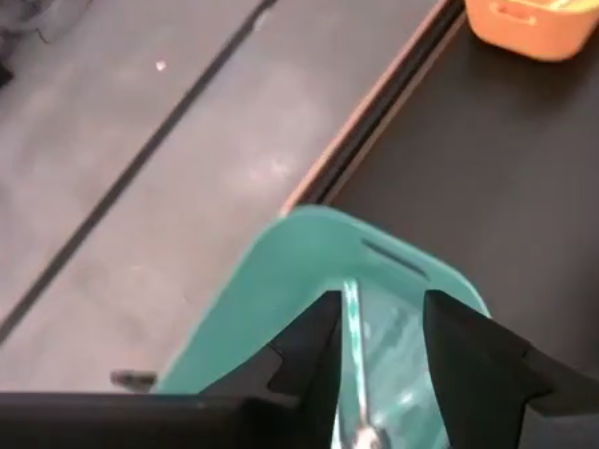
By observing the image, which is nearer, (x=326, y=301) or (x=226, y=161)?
(x=326, y=301)

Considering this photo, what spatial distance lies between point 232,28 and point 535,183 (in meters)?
1.76

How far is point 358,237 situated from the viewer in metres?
0.32

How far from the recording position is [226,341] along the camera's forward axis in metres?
0.34

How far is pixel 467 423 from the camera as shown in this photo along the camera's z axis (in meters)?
0.07

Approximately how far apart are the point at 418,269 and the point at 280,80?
1495mm

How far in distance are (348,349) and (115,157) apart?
65.88 inches

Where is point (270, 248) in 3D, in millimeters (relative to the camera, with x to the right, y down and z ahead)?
(-22, 19, 339)

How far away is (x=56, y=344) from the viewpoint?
1.55 metres

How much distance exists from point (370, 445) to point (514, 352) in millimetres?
328

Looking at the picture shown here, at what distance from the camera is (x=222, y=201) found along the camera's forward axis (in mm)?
1545

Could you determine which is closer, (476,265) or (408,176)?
(476,265)

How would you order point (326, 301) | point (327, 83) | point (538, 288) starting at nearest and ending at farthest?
point (326, 301) → point (538, 288) → point (327, 83)

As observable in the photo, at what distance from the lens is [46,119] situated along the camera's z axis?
2066mm

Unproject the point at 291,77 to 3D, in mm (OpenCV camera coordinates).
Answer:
(-26, -556, 1657)

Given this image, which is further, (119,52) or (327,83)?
(119,52)

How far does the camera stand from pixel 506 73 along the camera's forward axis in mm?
442

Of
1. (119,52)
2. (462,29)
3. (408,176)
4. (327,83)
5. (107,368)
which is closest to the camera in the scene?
(408,176)

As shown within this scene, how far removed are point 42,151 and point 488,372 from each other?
7.428 ft

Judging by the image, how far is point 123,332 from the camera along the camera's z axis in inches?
57.97

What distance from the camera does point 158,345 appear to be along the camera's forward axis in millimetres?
1406

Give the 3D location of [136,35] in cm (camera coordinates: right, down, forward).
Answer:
(-74.7, -87.6, 208.5)

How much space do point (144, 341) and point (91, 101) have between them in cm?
116.3
